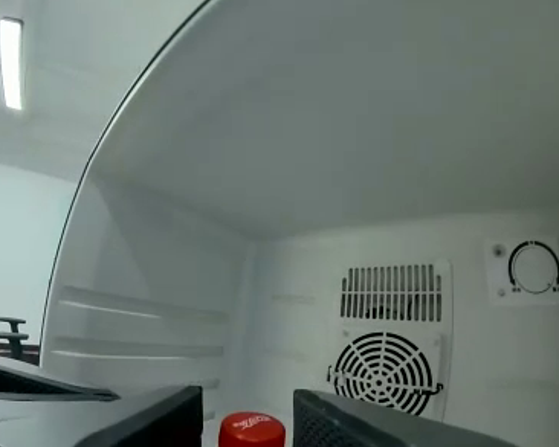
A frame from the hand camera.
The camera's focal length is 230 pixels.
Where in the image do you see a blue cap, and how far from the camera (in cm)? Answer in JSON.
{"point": null, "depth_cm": null}
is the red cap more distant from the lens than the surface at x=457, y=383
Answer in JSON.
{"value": false}
